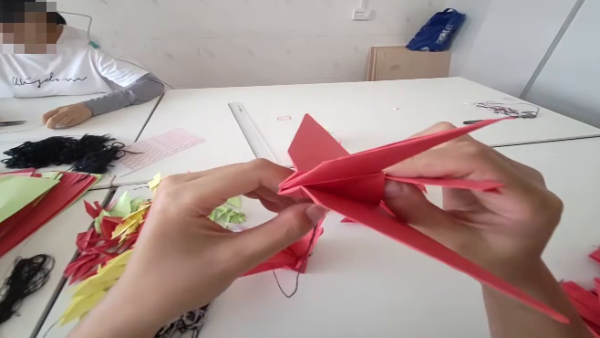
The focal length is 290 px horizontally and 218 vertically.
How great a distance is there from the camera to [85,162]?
0.588m

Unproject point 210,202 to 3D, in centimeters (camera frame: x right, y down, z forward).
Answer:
(-4.2, 2.0, 14.7)

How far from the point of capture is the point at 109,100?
83.1 cm

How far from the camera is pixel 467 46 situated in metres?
1.789

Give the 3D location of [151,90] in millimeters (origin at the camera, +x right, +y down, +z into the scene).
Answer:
(-512, -353, 943)

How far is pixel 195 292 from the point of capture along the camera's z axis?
0.521 feet

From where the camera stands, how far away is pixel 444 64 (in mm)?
2009

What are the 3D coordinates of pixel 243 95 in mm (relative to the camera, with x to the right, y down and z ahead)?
(-198, -332, 954)

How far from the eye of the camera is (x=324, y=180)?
13.6 centimetres

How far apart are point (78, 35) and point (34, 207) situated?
712 mm

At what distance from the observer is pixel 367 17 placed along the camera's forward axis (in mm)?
1774

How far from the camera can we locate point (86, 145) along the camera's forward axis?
2.015 ft

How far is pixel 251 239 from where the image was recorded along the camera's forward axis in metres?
0.158

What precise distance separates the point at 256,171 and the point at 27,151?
705 mm
